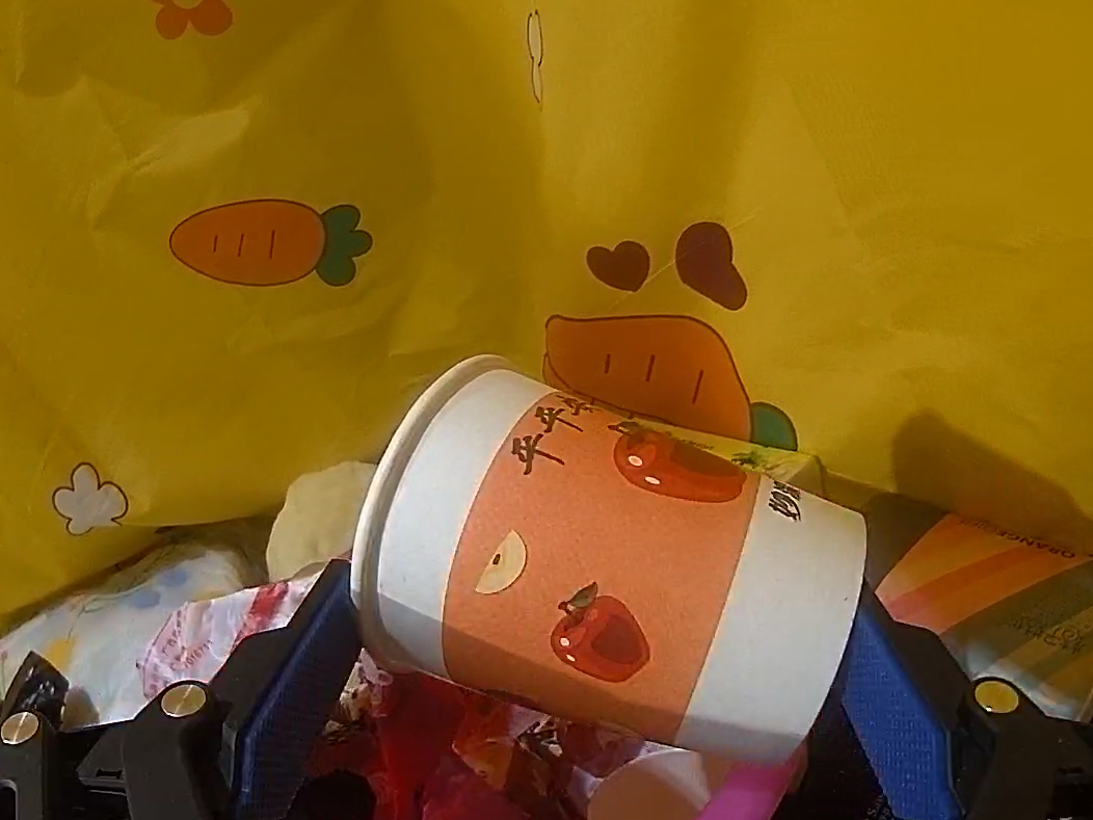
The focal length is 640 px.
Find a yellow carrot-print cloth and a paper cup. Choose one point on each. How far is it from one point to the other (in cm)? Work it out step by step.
Yellow carrot-print cloth: pixel (933, 110), depth ~ 18.5 cm
Paper cup: pixel (547, 551), depth ~ 9.8 cm
Difference across the image ~ 18.0 cm
Depth difference = 18.5 - 9.8 = 8.7 cm
Total distance = sqrt(difference across the image**2 + depth difference**2) = sqrt(18.0**2 + 8.7**2) = 20.0 cm
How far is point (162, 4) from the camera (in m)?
0.338
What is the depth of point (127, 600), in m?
0.413
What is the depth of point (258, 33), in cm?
39.0
